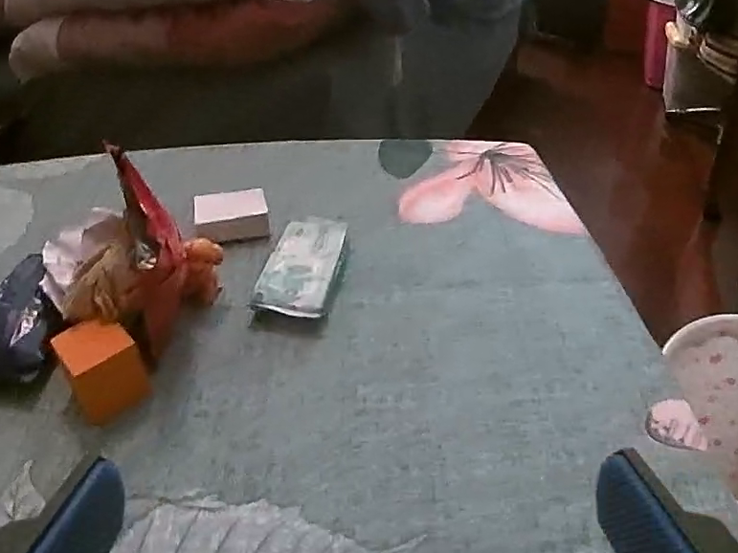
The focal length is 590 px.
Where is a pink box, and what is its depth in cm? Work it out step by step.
Position in the image: (231, 213)
Edges: (192, 222), (268, 212)
Size in the image = √((268 − 192)² + (222 − 212)²) = 77 px
Real size ≈ 5.0 cm
Distance from the camera = focal length × real size / size in the image = 590 × 5.0 / 77 = 38.3 cm
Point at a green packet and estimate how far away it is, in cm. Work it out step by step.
Position in the image: (301, 267)
Edges: (267, 258), (338, 279)
Size in the image = √((338 − 267)² + (279 − 258)²) = 74 px
Real size ≈ 4.4 cm
Distance from the camera = focal length × real size / size in the image = 590 × 4.4 / 74 = 35.1 cm
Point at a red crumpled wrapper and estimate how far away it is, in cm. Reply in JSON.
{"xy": [145, 229], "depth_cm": 25.8}
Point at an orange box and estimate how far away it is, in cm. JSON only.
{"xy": [102, 373], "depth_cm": 25.1}
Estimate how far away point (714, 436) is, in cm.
50.9
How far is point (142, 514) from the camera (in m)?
0.225
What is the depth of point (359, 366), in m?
0.295
